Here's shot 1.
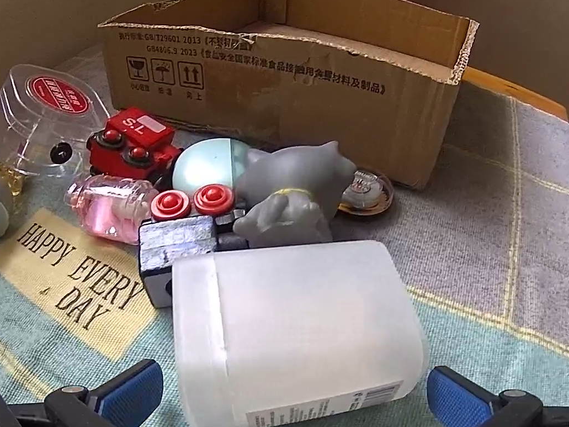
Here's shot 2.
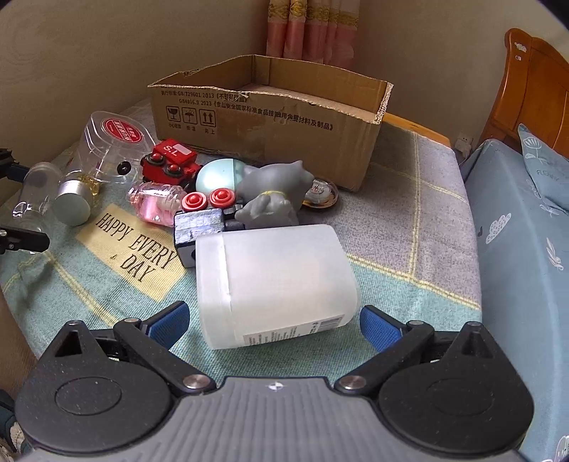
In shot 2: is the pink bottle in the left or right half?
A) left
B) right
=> A
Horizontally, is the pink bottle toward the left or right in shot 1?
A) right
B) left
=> B
